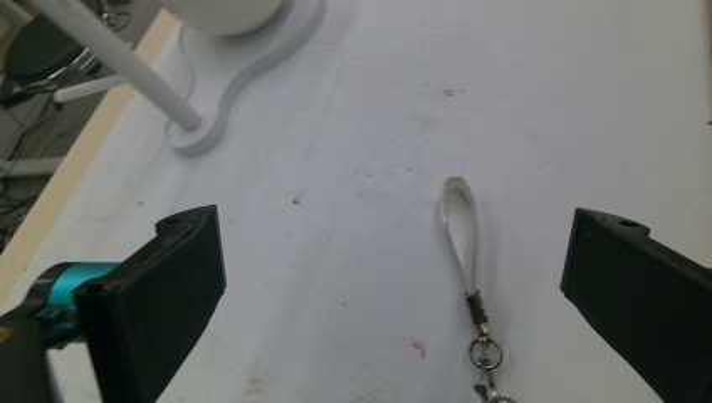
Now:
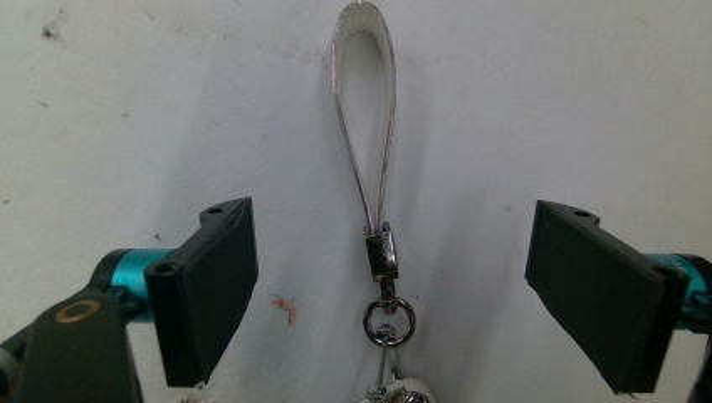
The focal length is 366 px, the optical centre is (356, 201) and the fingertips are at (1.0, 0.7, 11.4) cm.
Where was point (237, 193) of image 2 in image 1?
[389, 279]
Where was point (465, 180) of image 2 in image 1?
[527, 267]
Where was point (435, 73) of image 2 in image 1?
[500, 208]
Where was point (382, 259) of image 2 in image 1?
[477, 309]
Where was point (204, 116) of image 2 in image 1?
[370, 238]
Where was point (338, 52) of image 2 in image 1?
[444, 201]
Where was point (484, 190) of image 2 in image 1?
[540, 273]
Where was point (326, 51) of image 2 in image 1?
[436, 201]
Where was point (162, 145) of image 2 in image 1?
[348, 253]
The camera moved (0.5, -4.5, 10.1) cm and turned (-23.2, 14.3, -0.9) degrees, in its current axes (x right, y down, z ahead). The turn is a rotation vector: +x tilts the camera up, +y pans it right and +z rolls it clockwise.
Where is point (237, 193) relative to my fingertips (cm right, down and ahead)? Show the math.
Same point in image 1: (389, 279)
Lens distortion: small
Without the rotation = (389, 279) rotated by (23.2, -14.3, 0.9) degrees = (296, 128)
Parallax in y = 128 - 193 = -65 px
Pixels from centre = 128 - 201 = -73 px
Depth = (focal length * move down - pixels from centre * move ahead) / parallax = (366 * (-4.5) - (-73) * 10.1) / (-65) = (-1647 - (-737.3)) / (-65) = -909.7 / (-65) = 14.0 cm
Right of the camera = (x - centre x) * depth / focal length = (237 - 356) * 14.0 / 366 = -4.6 cm
Down from the camera = (y - centre y) * depth / focal length = (193 - 201) * 14.0 / 366 = -0.3 cm
Offset = (right, down, depth) - fingertips = (-4.6, -0.3, 14.0) - (1.0, 0.7, 11.4) = (-5.6, -1.0, 2.6) cm
Would the fingertips close on that exact spot? no
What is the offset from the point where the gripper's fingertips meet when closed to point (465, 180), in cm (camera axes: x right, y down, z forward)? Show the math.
Same point in image 1: (527, 267)
Lens distortion: small
Without the rotation = (527, 267) rotated by (23.2, -14.3, 0.9) degrees = (426, 118)
Parallax in y = 118 - 180 = -62 px
Pixels from centre = 118 - 201 = -83 px
Depth = (focal length * move down - pixels from centre * move ahead) / parallax = (366 * (-4.5) - (-83) * 10.1) / (-62) = (-1647 - (-838.3)) / (-62) = -808.7 / (-62) = 13.0 cm
Right of the camera = (x - centre x) * depth / focal length = (465 - 356) * 13.0 / 366 = 3.9 cm
Down from the camera = (y - centre y) * depth / focal length = (180 - 201) * 13.0 / 366 = -0.7 cm
Offset = (right, down, depth) - fingertips = (3.9, -0.7, 13.0) - (1.0, 0.7, 11.4) = (2.9, -1.4, 1.6) cm
Would the fingertips close on that exact spot? no
